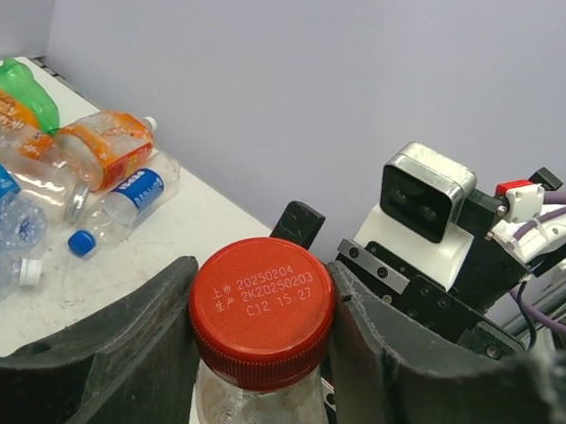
I want to know how far the red screw cap at (261, 324) is from the camera. I need it in mm. A rough figure will do. Say it as you would aloud.

One hundred thirteen millimetres.

Which one is less deep in the scene, pixel (264, 220) or pixel (233, 344)?

Pixel (233, 344).

Kindly provide the distance between the red screw cap at (261, 324) and pixel (95, 408). I need it in mm. A rough figure will do. Say it as you would aloud.

Fifty-five millimetres.

